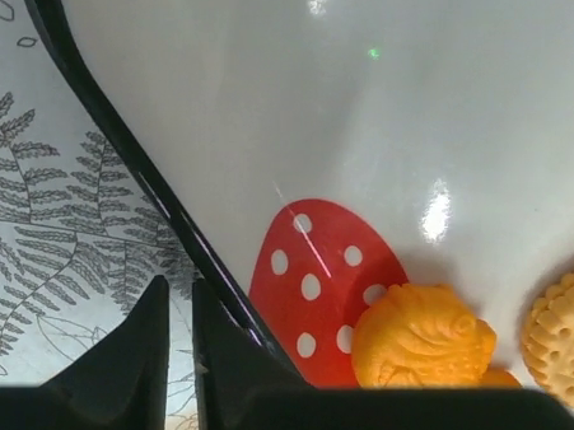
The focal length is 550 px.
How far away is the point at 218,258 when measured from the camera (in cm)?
14.1

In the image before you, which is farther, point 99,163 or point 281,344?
point 281,344

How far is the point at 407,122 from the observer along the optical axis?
0.430ft

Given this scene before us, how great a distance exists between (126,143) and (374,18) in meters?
0.061

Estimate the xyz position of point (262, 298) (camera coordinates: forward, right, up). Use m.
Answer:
(0.148, -0.007, -0.022)

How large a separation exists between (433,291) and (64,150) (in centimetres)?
9.7

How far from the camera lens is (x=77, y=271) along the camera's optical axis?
14.2 cm

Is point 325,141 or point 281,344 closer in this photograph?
point 325,141

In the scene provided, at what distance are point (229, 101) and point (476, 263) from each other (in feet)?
0.255

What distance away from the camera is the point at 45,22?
10.9 centimetres

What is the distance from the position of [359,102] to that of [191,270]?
0.060 metres

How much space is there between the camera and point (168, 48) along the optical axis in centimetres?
11.6

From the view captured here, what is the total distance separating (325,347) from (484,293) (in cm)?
4.4

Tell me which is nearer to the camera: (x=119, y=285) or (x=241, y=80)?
(x=241, y=80)

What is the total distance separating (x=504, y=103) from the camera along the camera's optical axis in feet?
0.430

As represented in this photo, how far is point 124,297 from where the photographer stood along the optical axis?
14.8 centimetres

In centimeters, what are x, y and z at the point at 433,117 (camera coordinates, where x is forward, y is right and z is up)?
(13.1, 3.2, 2.2)

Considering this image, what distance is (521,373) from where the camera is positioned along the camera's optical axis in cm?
16.8

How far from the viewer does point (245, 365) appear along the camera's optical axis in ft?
0.284

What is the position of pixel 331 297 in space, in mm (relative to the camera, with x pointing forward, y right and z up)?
(148, 11, -22)

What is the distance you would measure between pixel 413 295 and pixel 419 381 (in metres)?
0.022
